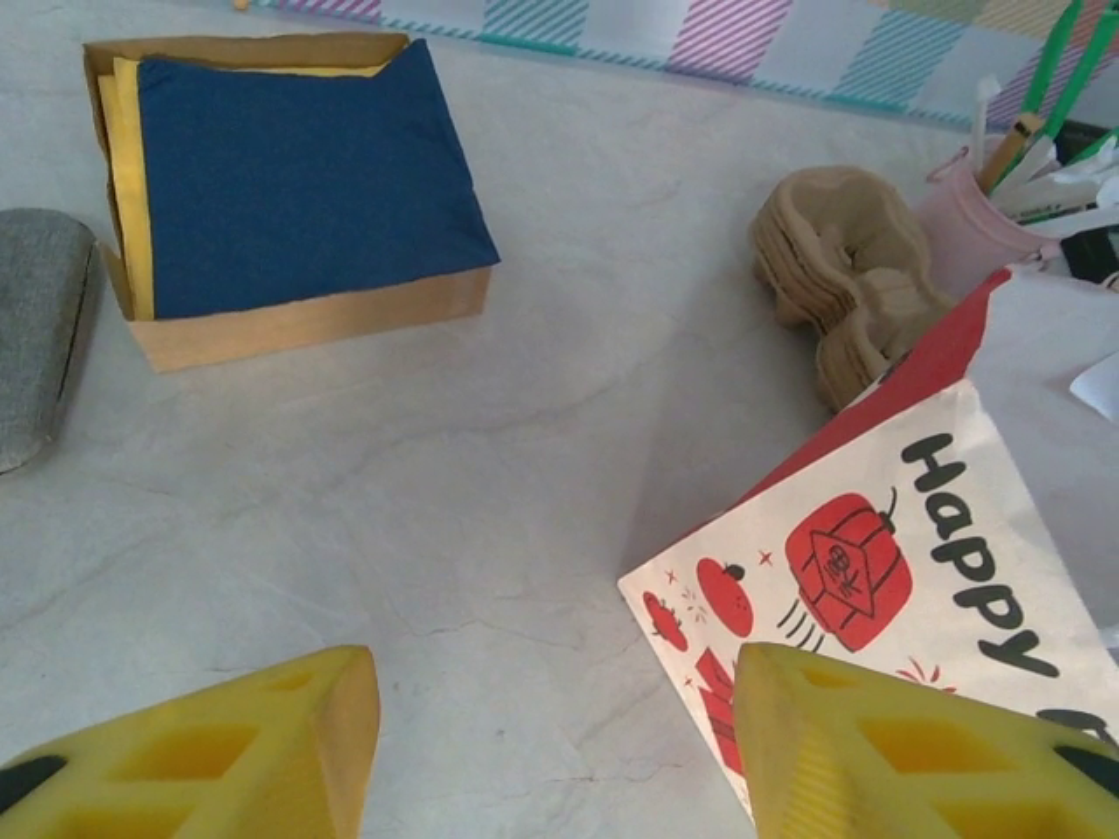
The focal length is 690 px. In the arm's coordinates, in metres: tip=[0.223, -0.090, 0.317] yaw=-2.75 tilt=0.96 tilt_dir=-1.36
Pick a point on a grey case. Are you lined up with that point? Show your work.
Grey case: pixel (48, 252)
Going straight down, the gripper lands at: (409, 753)
Error right in the image ≈ -0.225 m
Error up in the image ≈ 0.252 m
Image right, in the arm's axes = (cos(yaw), sin(yaw)) = (cos(-2.75), sin(-2.75)) = (-0.924, -0.382)
Image up, in the arm's axes = (-sin(yaw), cos(yaw)) = (0.382, -0.924)
Move = error right * image right + error up * image up = -0.225 * (-0.924, -0.382) + 0.252 * (0.382, -0.924) = (0.304, -0.147) m
New position = tip + move = (0.223, -0.090) + (0.304, -0.147) = (0.527, -0.237) m
Length of the move = sqrt(0.304^2 + (-0.147)^2) = 0.338 m
Lined up (within 0.02 m)? 0.338 >= 0.02, so no
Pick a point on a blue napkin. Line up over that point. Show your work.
Blue napkin: pixel (298, 187)
Going straight down, the gripper lands at: (409, 753)
Error right in the image ≈ -0.102 m
Error up in the image ≈ 0.325 m
Image right, in the arm's axes = (cos(yaw), sin(yaw)) = (cos(-2.75), sin(-2.75)) = (-0.924, -0.382)
Image up, in the arm's axes = (-sin(yaw), cos(yaw)) = (0.382, -0.924)
Move = error right * image right + error up * image up = -0.102 * (-0.924, -0.382) + 0.325 * (0.382, -0.924) = (0.218, -0.261) m
New position = tip + move = (0.223, -0.090) + (0.218, -0.261) = (0.441, -0.351) m
Length of the move = sqrt(0.218^2 + (-0.261)^2) = 0.340 m
Lined up before moving (within 0.02 m)? 0.340 >= 0.02, so no
